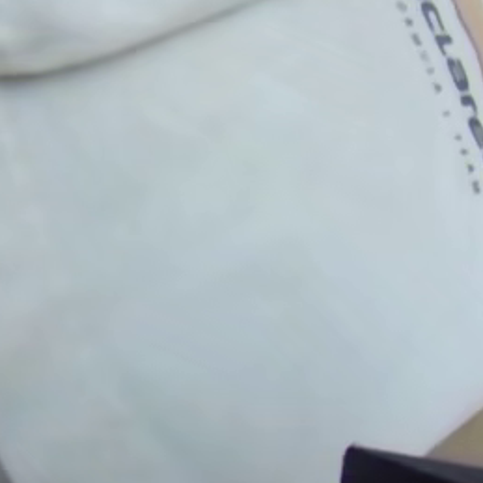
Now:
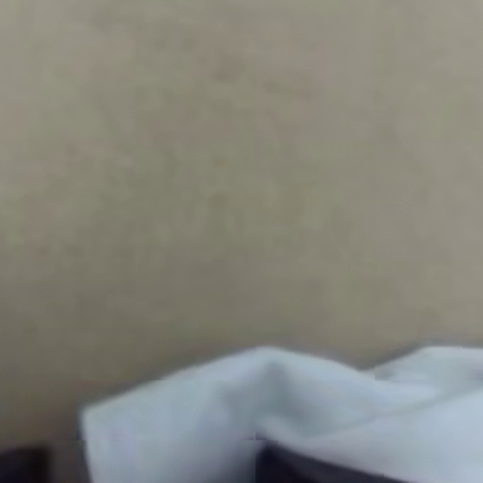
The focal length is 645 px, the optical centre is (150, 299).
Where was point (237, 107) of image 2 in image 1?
out of view
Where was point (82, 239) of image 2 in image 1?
out of view
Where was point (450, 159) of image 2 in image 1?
out of view
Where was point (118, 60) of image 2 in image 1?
out of view
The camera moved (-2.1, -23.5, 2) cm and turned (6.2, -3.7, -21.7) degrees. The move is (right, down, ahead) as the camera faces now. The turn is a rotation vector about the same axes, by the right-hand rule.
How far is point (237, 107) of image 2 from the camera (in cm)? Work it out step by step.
In image 1: out of view, so can't triangulate
Depth ≈ 13.8 cm
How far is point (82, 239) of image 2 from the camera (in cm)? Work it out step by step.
In image 1: out of view, so can't triangulate
Depth ≈ 12.6 cm
